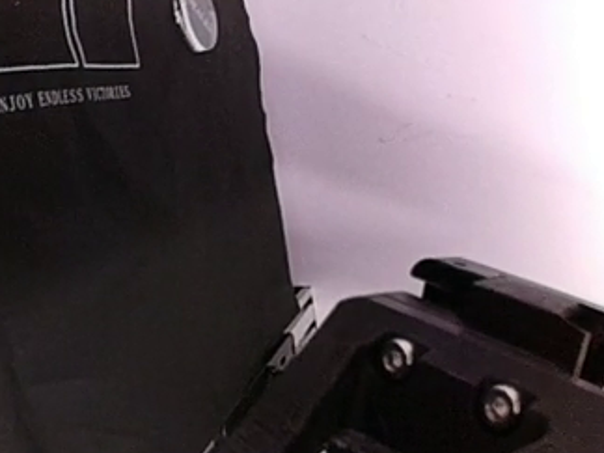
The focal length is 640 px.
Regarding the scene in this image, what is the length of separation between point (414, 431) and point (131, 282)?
28.1 centimetres

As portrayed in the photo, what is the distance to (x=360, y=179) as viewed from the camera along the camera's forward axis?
2.308ft

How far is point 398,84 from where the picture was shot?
0.674 meters

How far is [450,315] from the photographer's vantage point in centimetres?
12.4

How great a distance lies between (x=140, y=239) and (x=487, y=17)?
45.5cm

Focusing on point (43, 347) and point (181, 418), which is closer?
point (43, 347)

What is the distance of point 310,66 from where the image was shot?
27.15 inches

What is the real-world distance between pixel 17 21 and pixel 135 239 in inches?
5.76

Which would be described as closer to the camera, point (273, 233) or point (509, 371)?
point (509, 371)

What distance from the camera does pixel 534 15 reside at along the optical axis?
0.621 metres

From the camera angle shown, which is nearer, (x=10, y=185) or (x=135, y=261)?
(x=10, y=185)

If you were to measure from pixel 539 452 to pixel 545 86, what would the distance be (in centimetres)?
62.5

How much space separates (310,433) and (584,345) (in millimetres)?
50

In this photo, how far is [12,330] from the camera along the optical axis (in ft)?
0.835

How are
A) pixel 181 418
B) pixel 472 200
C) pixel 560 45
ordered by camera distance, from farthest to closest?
pixel 472 200 > pixel 560 45 > pixel 181 418

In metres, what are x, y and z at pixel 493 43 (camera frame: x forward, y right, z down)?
(0.639, 0.203, -0.195)

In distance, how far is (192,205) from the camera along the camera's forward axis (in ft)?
1.480

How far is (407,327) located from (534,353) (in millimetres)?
25

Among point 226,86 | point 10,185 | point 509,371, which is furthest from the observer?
point 226,86

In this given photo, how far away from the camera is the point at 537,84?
63.7cm

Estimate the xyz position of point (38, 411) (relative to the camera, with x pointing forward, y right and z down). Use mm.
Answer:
(263, -120, 83)

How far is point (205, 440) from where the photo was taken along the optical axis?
1.413ft

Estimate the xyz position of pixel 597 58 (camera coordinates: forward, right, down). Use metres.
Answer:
(0.614, 0.314, -0.182)
